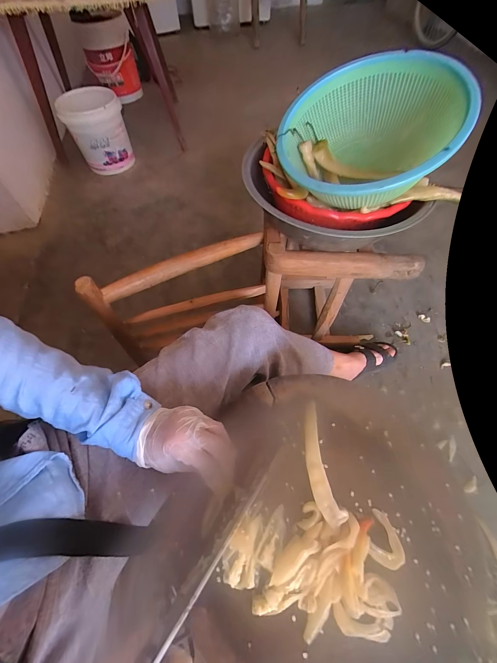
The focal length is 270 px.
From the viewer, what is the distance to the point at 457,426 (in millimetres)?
731

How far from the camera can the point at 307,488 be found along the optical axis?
34.0 cm

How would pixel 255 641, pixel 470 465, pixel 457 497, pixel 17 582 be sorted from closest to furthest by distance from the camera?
pixel 17 582
pixel 255 641
pixel 457 497
pixel 470 465

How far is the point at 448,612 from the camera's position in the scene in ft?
0.930

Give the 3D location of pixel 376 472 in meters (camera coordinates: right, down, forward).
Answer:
(0.164, 0.180, 0.350)

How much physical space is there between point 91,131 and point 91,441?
132.0 centimetres

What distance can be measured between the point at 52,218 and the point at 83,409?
1.123 metres

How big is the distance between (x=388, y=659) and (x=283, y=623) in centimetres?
10.3

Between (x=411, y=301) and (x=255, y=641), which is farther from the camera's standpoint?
(x=411, y=301)

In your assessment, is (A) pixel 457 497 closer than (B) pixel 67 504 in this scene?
No

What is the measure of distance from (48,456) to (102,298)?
0.278m

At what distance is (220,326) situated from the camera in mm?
448

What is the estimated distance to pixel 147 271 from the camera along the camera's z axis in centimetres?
52.0

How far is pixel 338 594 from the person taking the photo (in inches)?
11.19

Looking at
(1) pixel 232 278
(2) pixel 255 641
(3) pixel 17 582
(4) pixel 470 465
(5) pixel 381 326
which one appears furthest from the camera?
(1) pixel 232 278

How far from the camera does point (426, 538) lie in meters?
0.315

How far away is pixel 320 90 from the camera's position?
501 millimetres

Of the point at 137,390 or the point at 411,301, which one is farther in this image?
the point at 411,301

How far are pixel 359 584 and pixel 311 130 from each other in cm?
68.5

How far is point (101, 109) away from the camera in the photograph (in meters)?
1.089

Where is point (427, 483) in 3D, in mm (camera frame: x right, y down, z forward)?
(224, 189, 341)

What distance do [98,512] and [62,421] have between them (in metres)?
0.122

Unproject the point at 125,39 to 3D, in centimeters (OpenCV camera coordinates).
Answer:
(-58.3, -137.9, 129.6)
